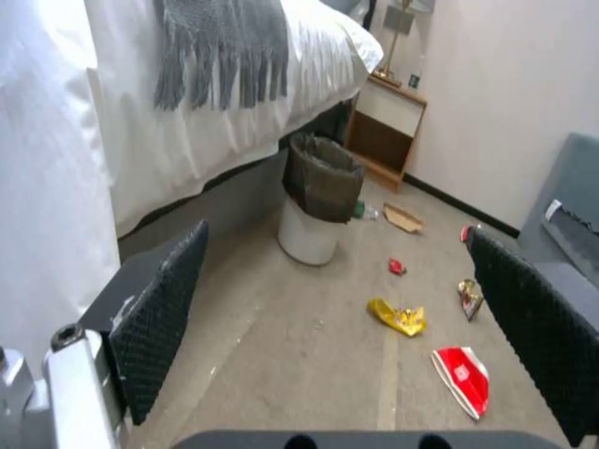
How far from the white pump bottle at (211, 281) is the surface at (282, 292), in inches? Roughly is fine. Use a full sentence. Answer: I can't spot any white pump bottle.
